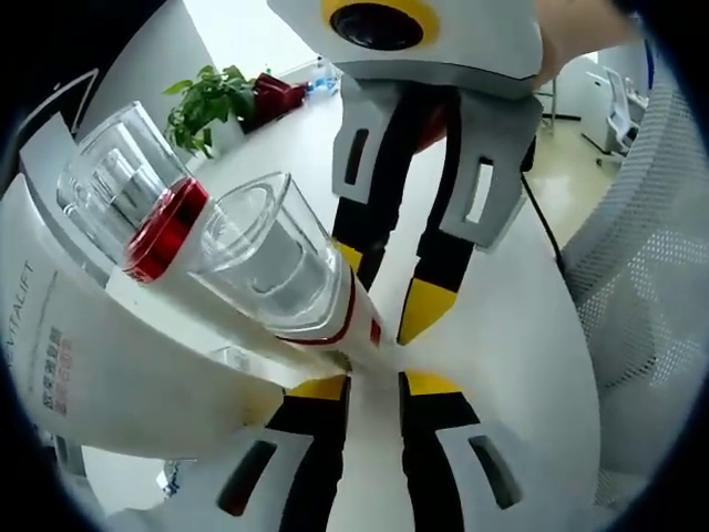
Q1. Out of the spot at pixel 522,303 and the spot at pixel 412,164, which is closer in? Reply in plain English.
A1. The spot at pixel 522,303 is nearer.

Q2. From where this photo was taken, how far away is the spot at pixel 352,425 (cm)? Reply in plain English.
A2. 11.7 centimeters from the camera.

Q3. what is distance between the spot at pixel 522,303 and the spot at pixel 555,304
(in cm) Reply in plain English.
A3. My estimate is 2.7 centimeters.

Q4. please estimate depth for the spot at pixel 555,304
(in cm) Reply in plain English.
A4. It's roughly 11.6 centimeters from the lens.

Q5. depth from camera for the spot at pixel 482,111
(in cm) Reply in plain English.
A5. Its depth is about 6.1 centimeters.

